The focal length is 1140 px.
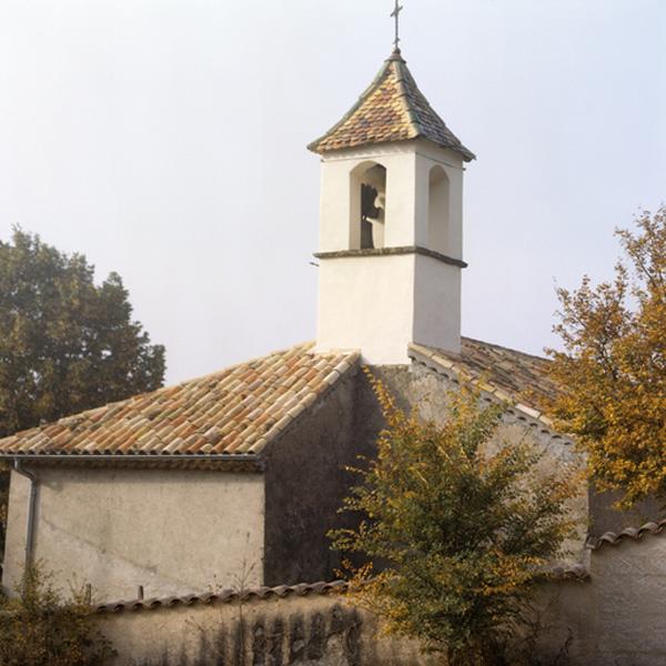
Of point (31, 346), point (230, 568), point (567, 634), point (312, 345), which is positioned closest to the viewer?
point (567, 634)

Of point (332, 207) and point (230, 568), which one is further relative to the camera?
point (332, 207)

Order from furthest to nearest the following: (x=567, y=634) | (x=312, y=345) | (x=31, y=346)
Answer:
(x=31, y=346)
(x=312, y=345)
(x=567, y=634)

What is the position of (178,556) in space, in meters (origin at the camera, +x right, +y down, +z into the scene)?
(-2.13, 3.08, 15.66)

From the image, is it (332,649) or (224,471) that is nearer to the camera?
(332,649)

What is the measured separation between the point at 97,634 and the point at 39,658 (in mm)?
669

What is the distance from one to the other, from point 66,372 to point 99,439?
36.3 ft

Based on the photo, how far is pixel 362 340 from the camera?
56.5 ft

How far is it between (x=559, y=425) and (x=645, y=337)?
1535mm

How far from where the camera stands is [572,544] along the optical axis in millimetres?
14766

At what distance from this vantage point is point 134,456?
52.2 feet

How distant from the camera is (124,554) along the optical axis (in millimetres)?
16219

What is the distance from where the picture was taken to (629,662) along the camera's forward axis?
10898 mm

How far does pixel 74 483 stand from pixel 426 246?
21.3 feet

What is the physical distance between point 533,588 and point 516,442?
441 cm

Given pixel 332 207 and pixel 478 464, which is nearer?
pixel 478 464

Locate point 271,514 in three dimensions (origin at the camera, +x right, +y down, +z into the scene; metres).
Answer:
(-0.81, 2.37, 14.88)

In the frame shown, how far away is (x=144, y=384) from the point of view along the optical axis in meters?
28.1

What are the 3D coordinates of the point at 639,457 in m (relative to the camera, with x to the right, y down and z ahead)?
(3.65, 1.48, 13.52)

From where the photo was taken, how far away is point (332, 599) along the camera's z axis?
465 inches

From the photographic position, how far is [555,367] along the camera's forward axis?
15305 mm

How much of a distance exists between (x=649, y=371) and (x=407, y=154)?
18.6 feet

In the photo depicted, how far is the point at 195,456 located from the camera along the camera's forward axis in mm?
15125
